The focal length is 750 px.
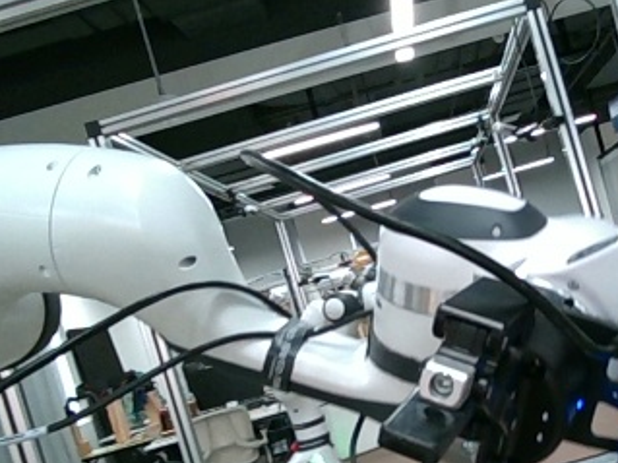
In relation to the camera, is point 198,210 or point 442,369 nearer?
point 442,369

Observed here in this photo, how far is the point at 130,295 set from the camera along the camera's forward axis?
479 millimetres

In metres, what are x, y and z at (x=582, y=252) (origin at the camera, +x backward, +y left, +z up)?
(-0.342, -0.129, -0.009)

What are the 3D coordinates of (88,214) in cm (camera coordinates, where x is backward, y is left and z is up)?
(-47.7, 12.9, 0.9)

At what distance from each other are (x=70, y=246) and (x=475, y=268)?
0.257 m

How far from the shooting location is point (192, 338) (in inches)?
18.69

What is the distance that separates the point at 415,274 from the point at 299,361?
0.344 ft

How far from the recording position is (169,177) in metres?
0.493

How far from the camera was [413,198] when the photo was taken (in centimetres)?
39.5

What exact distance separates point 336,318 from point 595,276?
16.3cm

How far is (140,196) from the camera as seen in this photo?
478 mm

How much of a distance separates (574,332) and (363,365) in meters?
0.137

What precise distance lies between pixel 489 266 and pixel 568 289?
4.5cm

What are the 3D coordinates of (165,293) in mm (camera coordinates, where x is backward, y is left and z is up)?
(-467, 84, -38)

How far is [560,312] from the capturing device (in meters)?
0.319

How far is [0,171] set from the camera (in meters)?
0.503

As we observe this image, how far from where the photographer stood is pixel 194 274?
473 mm

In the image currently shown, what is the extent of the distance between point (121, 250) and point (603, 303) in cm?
28.4

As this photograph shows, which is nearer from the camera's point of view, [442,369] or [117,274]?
[442,369]

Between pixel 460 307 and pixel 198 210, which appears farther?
pixel 198 210

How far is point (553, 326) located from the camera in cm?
32.2
